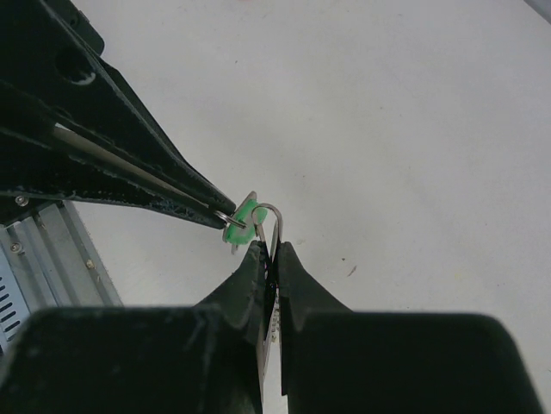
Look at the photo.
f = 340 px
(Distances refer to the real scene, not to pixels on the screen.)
distance pixel (188, 73) to pixel (411, 150): 12 in
distance pixel (375, 101) to pixel (261, 30): 8 in
distance pixel (440, 185) to pixel (136, 299): 15 in
less depth (pixel (136, 299) vs pixel (188, 73)): pixel (136, 299)
camera-to-pixel (375, 101) distance: 18 in
pixel (440, 185) distance to camera: 16 in
pixel (261, 30) distance to camera: 19 in
estimated depth of pixel (411, 150): 17 in
